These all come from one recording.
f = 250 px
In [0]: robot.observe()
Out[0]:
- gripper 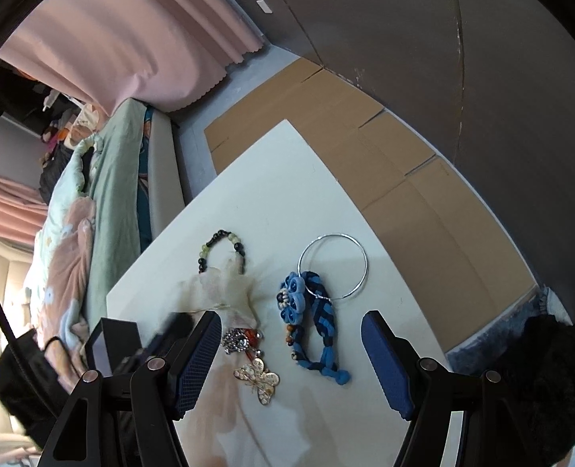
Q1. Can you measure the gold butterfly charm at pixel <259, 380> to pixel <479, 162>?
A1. 23.9 inches

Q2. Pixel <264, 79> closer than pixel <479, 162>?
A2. Nope

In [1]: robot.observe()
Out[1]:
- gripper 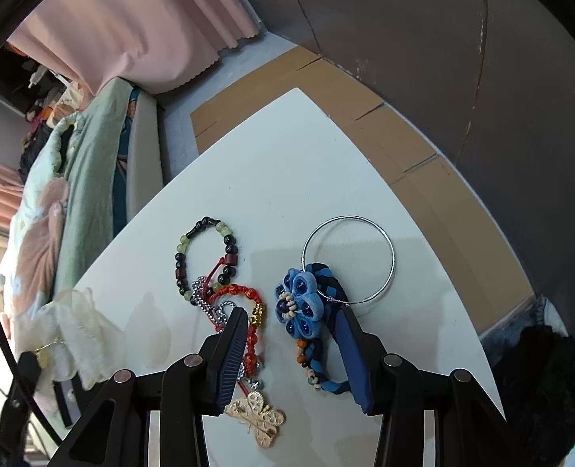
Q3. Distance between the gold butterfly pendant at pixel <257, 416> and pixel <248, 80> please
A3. 49.4 inches

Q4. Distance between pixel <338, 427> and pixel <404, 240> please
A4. 4.5 inches

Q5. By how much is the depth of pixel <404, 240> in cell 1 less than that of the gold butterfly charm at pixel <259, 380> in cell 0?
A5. 2.1 inches

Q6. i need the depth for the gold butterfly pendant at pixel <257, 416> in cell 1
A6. 4.9 inches

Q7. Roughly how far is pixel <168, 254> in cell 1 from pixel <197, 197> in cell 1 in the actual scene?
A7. 2.2 inches

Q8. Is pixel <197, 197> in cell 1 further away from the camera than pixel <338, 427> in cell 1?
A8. Yep

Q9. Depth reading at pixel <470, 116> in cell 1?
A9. 14.3 inches

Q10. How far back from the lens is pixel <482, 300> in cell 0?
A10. 16.8 inches

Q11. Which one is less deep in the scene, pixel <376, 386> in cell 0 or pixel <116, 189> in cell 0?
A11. Pixel <376, 386> in cell 0

